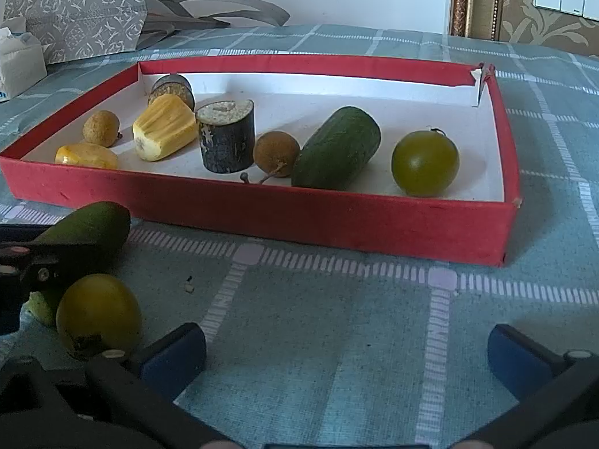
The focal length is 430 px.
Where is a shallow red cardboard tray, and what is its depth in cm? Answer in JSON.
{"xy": [393, 225], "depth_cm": 17.9}
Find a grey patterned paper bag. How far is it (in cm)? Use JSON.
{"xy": [112, 12], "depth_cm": 47.8}
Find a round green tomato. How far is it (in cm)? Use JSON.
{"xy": [424, 157], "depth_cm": 21.0}
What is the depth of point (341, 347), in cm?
15.6
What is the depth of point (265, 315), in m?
0.168
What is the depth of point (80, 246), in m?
0.155
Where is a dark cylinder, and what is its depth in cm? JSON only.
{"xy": [227, 124], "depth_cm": 23.0}
